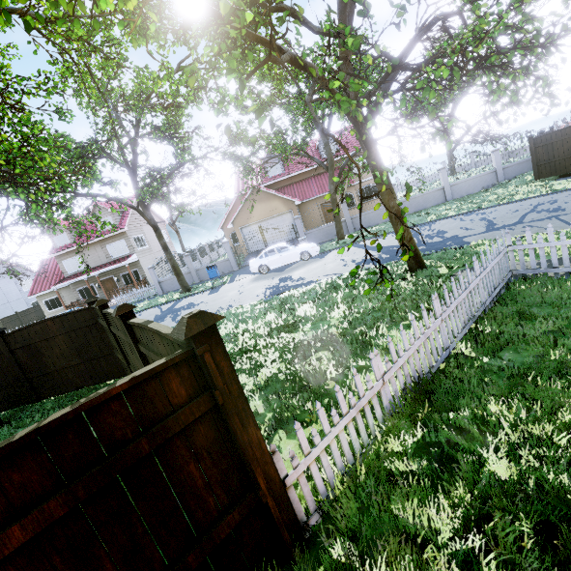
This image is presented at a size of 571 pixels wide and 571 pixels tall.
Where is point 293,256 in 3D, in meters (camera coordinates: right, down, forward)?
(0.49, -1.81, 19.04)

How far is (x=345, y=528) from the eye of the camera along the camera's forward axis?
2.90 metres

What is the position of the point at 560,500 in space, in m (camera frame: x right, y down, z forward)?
(2.30, 1.80, 2.57)

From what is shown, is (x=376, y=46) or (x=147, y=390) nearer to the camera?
(x=147, y=390)

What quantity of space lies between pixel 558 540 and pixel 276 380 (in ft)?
14.6

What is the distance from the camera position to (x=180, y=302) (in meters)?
19.9

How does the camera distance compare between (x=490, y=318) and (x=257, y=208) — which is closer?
(x=490, y=318)

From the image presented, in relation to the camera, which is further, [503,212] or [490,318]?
[503,212]

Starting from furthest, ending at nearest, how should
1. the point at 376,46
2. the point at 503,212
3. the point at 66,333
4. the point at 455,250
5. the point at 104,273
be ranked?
the point at 104,273
the point at 503,212
the point at 455,250
the point at 66,333
the point at 376,46

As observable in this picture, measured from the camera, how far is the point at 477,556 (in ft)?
7.83

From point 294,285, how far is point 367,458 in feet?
35.3

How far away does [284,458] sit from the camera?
4237 millimetres

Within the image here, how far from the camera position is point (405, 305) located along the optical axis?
283 inches

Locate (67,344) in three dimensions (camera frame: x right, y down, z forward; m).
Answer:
(-6.54, 1.75, 9.47)

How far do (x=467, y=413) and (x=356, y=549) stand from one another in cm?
186

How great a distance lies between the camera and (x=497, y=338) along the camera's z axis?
16.7 feet

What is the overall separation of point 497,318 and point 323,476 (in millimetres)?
4074

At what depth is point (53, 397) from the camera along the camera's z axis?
1017 cm

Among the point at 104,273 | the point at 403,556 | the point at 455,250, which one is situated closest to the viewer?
the point at 403,556

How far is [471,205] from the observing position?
1774cm

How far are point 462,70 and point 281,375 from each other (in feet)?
24.3

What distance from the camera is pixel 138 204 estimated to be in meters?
20.1

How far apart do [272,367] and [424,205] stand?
20.4 meters
